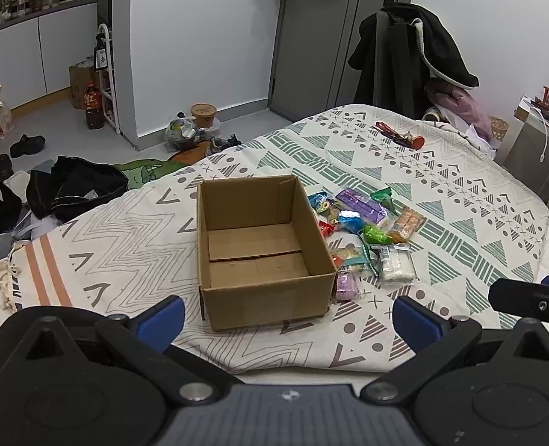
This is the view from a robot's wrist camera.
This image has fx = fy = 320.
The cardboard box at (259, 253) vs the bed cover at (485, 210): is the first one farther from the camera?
No.
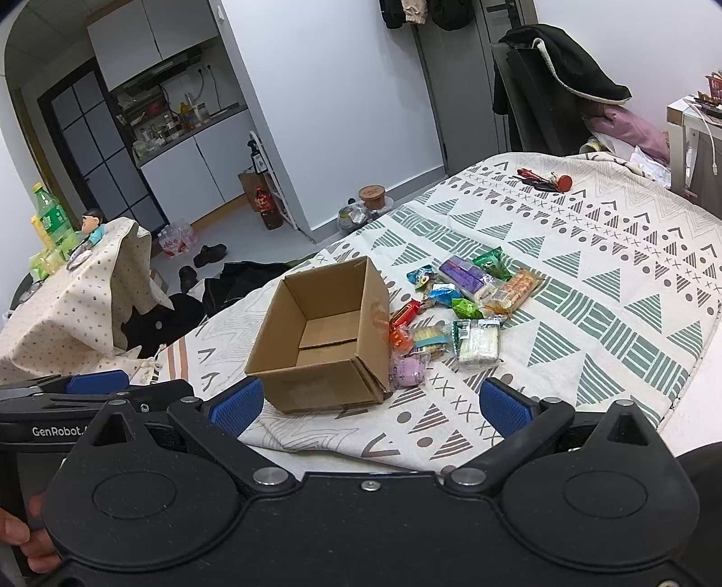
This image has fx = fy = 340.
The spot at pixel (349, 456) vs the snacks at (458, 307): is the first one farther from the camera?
No.
